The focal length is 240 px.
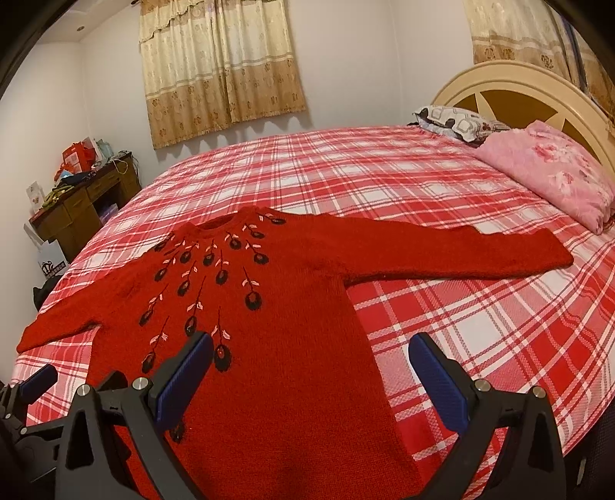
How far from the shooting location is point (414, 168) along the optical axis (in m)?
0.55

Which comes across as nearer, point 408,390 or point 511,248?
point 408,390

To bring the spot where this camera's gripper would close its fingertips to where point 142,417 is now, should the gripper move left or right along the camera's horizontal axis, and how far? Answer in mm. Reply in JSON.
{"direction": "left", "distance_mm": 51}

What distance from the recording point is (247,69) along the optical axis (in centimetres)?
144.4

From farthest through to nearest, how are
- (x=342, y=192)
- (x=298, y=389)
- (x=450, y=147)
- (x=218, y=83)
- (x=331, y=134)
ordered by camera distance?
(x=218, y=83) → (x=331, y=134) → (x=450, y=147) → (x=342, y=192) → (x=298, y=389)

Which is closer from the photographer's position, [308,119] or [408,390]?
[408,390]

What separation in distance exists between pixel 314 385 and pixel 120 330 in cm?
27.0

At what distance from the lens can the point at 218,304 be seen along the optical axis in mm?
259

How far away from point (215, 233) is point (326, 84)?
6.699 ft

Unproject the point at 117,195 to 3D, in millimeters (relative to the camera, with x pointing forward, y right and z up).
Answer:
(1576, -1782, 645)

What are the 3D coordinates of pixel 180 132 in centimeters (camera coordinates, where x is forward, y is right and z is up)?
(167.5, -118.4, 121.5)

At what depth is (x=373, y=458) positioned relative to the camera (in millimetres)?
119

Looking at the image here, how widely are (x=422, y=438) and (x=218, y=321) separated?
226mm

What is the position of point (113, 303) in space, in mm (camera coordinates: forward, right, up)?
(281, -319, -63)

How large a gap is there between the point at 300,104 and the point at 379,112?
77.3 cm

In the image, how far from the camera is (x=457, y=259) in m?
0.26

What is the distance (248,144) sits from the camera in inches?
44.28

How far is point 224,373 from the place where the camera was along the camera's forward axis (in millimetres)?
191

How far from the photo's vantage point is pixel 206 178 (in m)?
0.72

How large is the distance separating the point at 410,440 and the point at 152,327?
30.1 cm

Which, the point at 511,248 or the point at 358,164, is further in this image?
the point at 358,164

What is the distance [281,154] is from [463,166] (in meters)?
0.63

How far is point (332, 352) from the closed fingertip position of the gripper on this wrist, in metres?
0.08

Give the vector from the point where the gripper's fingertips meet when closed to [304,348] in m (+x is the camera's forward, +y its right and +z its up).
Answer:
(0.077, -0.006, -0.040)

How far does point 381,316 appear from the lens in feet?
0.75

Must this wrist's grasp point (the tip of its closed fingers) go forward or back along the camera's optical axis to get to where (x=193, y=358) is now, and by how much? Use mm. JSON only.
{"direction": "back", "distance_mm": 45}

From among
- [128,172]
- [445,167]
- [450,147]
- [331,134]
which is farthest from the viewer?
[128,172]
